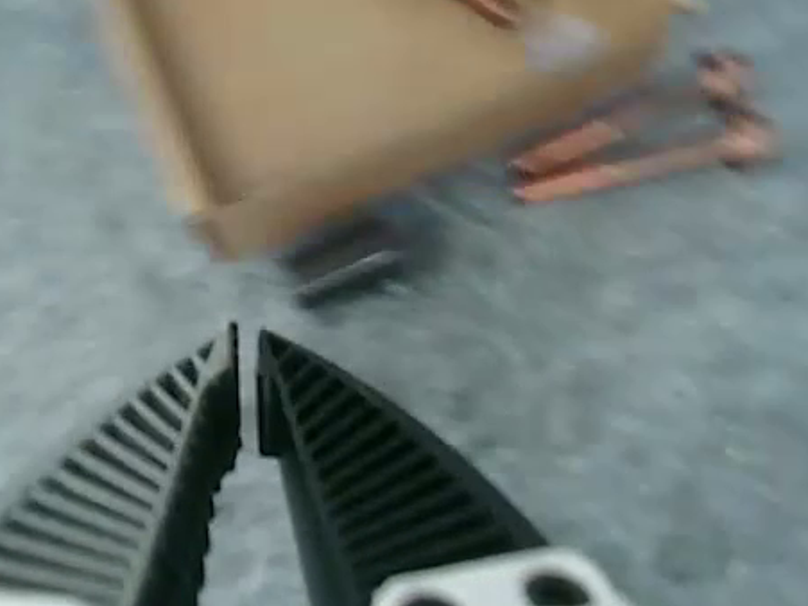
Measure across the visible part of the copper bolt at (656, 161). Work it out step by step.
Real span ≈ 8.6 cm
Endpoints: (517, 197), (774, 132)
Span in the image = √((774 − 517)² + (197 − 132)²) = 265 px
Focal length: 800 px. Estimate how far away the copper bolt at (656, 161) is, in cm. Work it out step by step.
Distance from the camera = focal length × real span ÷ span in the image = 800 × 8.6 ÷ 265 = 26.0 cm
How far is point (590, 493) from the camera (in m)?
0.242
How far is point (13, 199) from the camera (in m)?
0.326
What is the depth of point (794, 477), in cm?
23.3
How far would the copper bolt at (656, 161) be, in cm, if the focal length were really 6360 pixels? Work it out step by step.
Distance from the camera = focal length × real span ÷ span in the image = 6360 × 8.6 ÷ 265 = 206.4 cm
